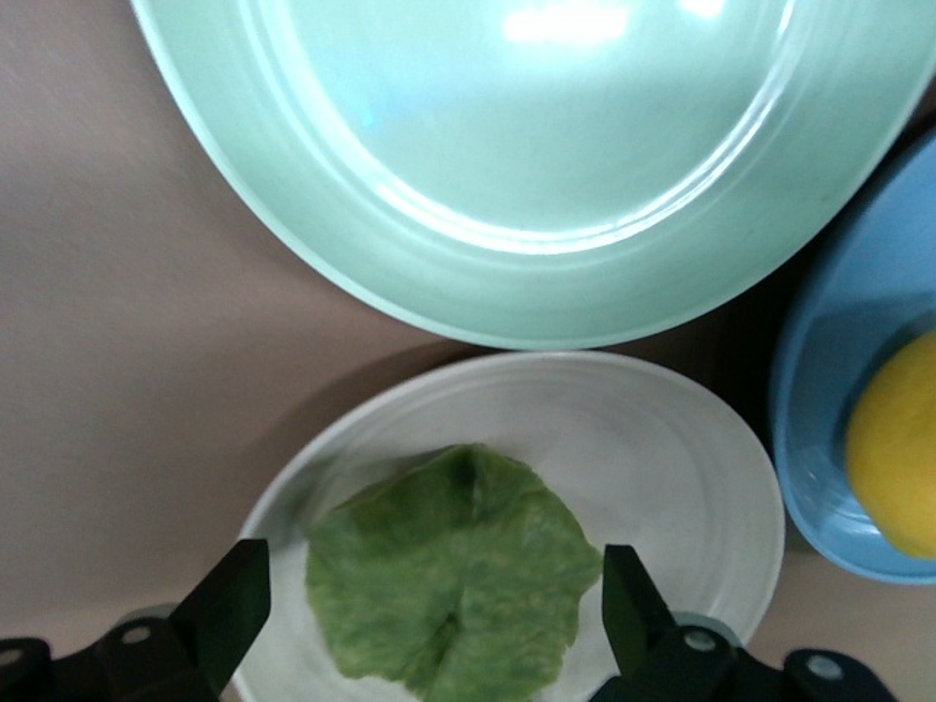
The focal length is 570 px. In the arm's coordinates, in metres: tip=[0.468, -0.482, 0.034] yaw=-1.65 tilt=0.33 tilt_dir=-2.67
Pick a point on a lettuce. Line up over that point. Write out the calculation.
Lettuce: pixel (454, 572)
Where the gripper would land: (426, 513)
Offset right in the image ≈ 0.008 m
Offset up in the image ≈ -0.025 m
Image right, in the arm's axes = (cos(yaw), sin(yaw)) = (cos(-1.65), sin(-1.65)) = (-0.079, -0.997)
Image up, in the arm's axes = (-sin(yaw), cos(yaw)) = (0.997, -0.079)
Move = offset right * image right + offset up * image up = 0.008 * (-0.079, -0.997) + (-0.025) * (0.997, -0.079) = (-0.026, -0.006) m
New position = tip + move = (0.468, -0.482) + (-0.026, -0.006) = (0.442, -0.488) m
Length of the move = sqrt((-0.026)^2 + (-0.006)^2) = 0.027 m
Lined up before the move (within 0.02 m)? 0.027 >= 0.02, so no
